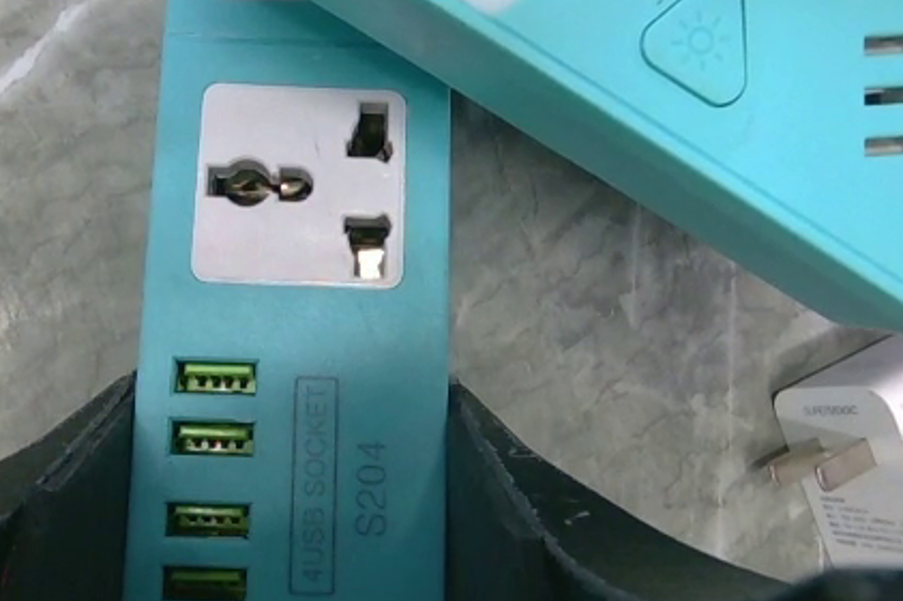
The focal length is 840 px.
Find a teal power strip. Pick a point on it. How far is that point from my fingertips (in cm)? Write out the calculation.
Where the fingertips would meet: at (295, 399), depth ≈ 14.9 cm
Teal power strip: at (286, 518), depth ≈ 12.5 cm
Forward = object depth - fingertip depth = 12.5 - 14.9 = -2.4 cm
Right of the fingertips ≈ 0.0 cm
Down from the fingertips ≈ 1.5 cm
Total distance = sqrt(forward^2 + right^2 + down^2) = sqrt((-2.4)^2 + 0.0^2 + 1.5^2) = 2.8 cm
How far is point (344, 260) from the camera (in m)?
0.131
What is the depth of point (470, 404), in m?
0.128
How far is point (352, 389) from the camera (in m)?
0.128
